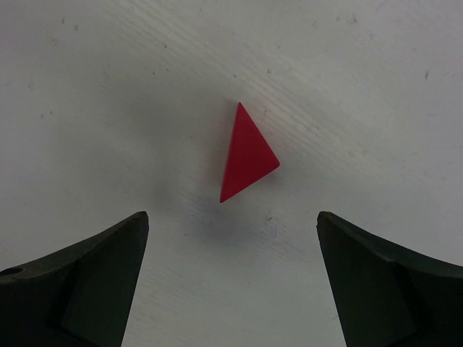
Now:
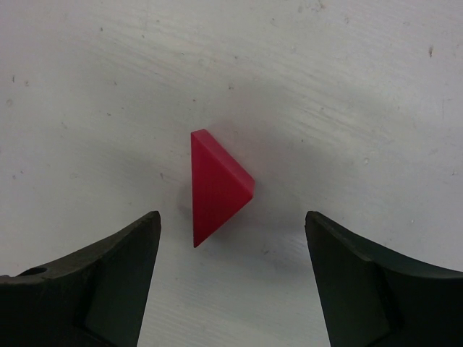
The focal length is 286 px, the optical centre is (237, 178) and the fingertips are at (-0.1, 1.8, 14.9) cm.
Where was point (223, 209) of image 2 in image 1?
[251, 173]
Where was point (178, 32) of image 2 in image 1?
[233, 14]
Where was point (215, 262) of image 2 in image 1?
[224, 221]
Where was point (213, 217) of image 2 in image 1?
[240, 179]
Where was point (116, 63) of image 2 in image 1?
[170, 28]
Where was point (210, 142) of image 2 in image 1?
[247, 115]
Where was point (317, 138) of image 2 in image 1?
[329, 127]
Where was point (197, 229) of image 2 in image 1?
[225, 187]
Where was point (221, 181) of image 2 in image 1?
[255, 148]
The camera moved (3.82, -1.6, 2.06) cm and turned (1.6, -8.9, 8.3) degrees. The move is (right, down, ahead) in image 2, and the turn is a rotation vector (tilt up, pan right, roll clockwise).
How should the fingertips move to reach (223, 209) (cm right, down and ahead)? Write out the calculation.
In image 1: (251, 173)
Lens distortion: small
With the camera's turn undone = (251, 173) rotated by (-1.6, 8.9, -8.3) degrees = (296, 176)
Shift in x = 296 − 223 = 73 px
Pixels from centre = 296 − 237 = 59 px
Depth = (focal length × move right − pixels from centre × move ahead) ÷ shift = (286 × 3.82 − 59 × 2.06) ÷ 73 = (1092.52 − 121.54) ÷ 73 = 970.98 ÷ 73 = 13.3 cm
Right of the camera = (x − centre x) × depth ÷ focal length = (223 − 237) × 13.3 ÷ 286 = -0.7 cm
Down from the camera = (y − centre y) × depth ÷ focal length = (209 − 178) × 13.3 ÷ 286 = 1.4 cm
Offset = (right, down, depth) − fingertips = (-0.7, 1.4, 13.3) − (-0.1, 1.8, 14.9) = (-0.6, -0.4, -1.6) cm
If I closed now, would that point be between the fingertips? maybe
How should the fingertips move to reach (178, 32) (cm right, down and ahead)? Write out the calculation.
In image 1: (233, 14)
Lens distortion: small
With the camera's turn undone = (233, 14) rotated by (-1.6, 8.9, -8.3) degrees = (254, 23)
Shift in x = 254 − 178 = 76 px
Pixels from centre = 254 − 237 = 17 px
Depth = (focal length × move right − pixels from centre × move ahead) ÷ shift = (286 × 3.82 − 17 × 2.06) ÷ 76 = (1092.52 − 35.02) ÷ 76 = 1057.5 ÷ 76 = 13.9 cm
Right of the camera = (x − centre x) × depth ÷ focal length = (178 − 237) × 13.9 ÷ 286 = -2.9 cm
Down from the camera = (y − centre y) × depth ÷ focal length = (32 − 178) × 13.9 ÷ 286 = -7.1 cm
Offset = (right, down, depth) − fingertips = (-2.9, -7.1, 13.9) − (-0.1, 1.8, 14.9) = (-2.8, -8.9, -1.0) cm
If I closed now, would that point be between the fingertips? no
